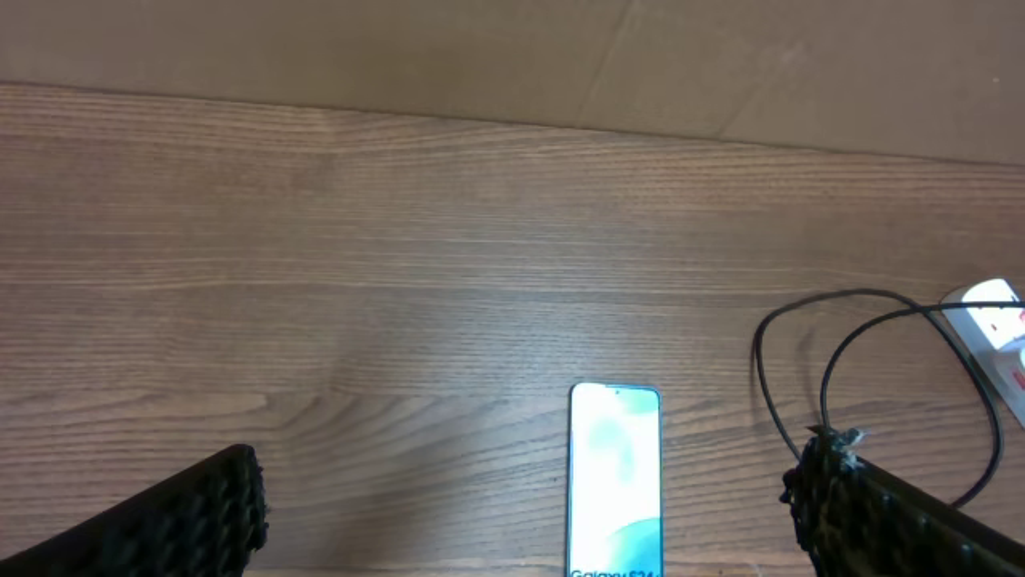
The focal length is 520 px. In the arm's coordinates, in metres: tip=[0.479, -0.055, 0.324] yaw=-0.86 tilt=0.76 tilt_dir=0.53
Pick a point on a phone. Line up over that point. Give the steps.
Phone: pixel (614, 526)
Going straight down, the gripper lands at: (440, 451)
Gap right in the image: about 0.135 m
Gap up in the image: about -0.056 m
Image right, in the arm's axes = (cos(yaw), sin(yaw)) = (cos(-0.86), sin(-0.86)) = (0.652, -0.758)
Image up, in the arm's axes = (-sin(yaw), cos(yaw)) = (0.758, 0.652)
Move = gap right * image right + gap up * image up = 0.135 * (0.652, -0.758) + (-0.056) * (0.758, 0.652) = (0.046, -0.139) m
New position = tip + move = (0.479, -0.055) + (0.046, -0.139) = (0.525, -0.194) m
Length of the move = sqrt(0.046^2 + (-0.139)^2) = 0.146 m
Lined up before the move (within 0.02 m)? 0.146 >= 0.02, so no
